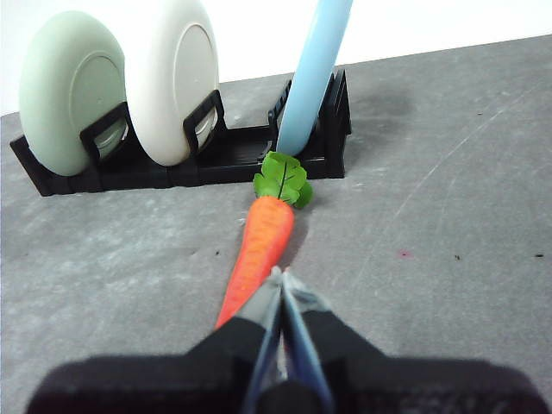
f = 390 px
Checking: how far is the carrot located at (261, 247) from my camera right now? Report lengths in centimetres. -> 29.5cm.
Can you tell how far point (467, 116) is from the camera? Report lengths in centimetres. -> It's about 46.0cm away.
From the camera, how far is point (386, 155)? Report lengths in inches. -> Depth: 16.7in.
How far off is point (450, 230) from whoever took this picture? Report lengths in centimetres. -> I'd say 30.9cm.
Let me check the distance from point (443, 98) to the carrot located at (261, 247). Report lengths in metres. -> Best guess: 0.359m.
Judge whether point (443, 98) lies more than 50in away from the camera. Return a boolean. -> False
